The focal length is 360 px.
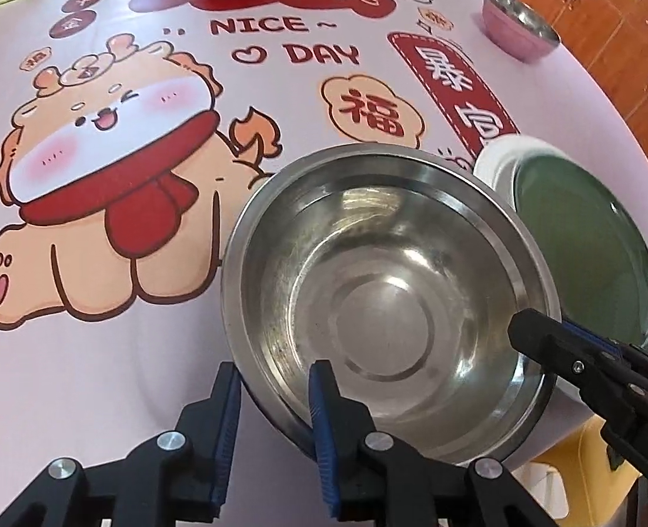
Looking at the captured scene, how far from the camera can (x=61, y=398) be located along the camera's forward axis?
5.32 inches

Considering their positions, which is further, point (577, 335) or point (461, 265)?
point (461, 265)

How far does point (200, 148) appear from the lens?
0.212 meters

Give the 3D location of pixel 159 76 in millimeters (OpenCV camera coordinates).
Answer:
(-122, -149, 235)

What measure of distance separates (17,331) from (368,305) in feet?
0.626

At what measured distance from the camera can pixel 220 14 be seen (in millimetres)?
289

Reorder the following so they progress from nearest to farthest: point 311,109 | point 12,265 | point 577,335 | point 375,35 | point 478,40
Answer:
point 577,335
point 12,265
point 311,109
point 375,35
point 478,40

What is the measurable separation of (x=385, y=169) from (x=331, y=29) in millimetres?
235

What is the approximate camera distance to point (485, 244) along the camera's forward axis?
176mm

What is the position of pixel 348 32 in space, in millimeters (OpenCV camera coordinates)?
(33, -232, 313)

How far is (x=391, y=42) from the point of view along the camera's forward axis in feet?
1.056

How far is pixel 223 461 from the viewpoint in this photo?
0.072 meters

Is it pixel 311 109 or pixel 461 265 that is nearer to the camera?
pixel 461 265

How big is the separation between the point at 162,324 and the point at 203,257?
42 millimetres

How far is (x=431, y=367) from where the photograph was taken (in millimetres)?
175

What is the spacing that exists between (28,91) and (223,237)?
23.7cm

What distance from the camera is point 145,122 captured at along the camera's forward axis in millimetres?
213

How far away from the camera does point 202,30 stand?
271mm

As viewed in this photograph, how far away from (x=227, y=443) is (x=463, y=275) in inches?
5.88

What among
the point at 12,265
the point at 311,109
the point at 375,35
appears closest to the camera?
the point at 12,265

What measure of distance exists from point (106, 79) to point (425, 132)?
0.847 feet

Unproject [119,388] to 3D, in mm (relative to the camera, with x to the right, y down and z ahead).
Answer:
(-97, 60, 146)
